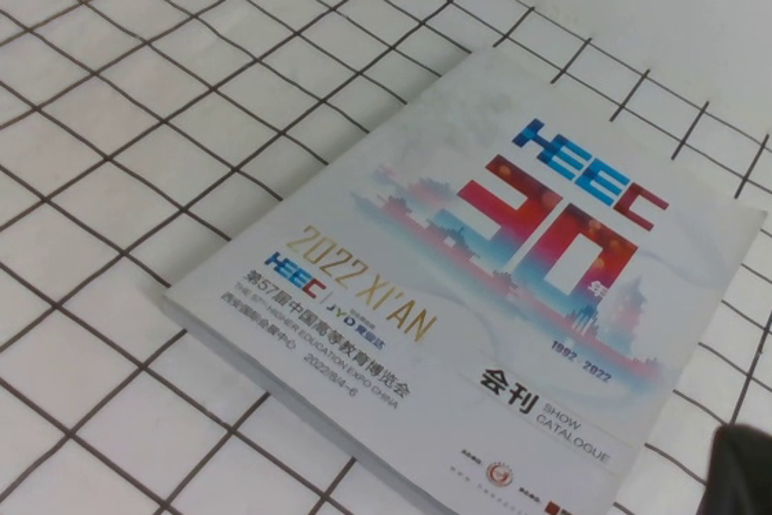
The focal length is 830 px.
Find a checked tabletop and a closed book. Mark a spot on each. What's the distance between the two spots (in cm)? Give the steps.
Checked tabletop: at (110, 368), depth ≈ 36.5 cm
Closed book: at (468, 313), depth ≈ 42.4 cm
Gap in the image plane ≈ 15.9 cm
Depth gap = 42.4 - 36.5 = 5.9 cm
Distance = sqrt(gap in the image plane^2 + depth gap^2) = sqrt(15.9^2 + 5.9^2) = 17.0 cm
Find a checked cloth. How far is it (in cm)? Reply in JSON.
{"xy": [110, 120], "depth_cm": 44.9}
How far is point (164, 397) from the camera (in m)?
0.364
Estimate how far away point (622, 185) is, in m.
0.521
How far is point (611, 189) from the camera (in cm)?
51.5
